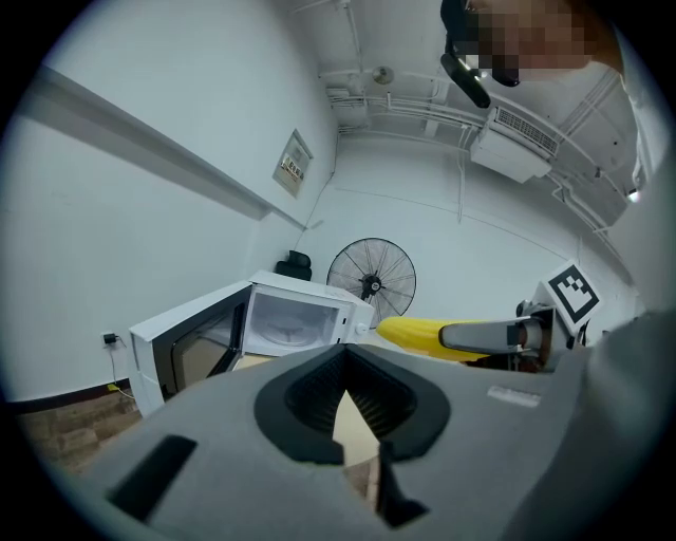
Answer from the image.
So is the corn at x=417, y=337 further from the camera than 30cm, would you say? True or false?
False
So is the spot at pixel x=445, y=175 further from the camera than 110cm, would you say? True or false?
True
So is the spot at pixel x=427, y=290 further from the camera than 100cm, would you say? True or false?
True
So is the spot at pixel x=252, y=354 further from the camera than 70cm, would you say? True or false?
False
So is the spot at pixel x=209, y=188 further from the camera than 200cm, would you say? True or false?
False
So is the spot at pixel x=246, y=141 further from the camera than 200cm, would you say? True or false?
False
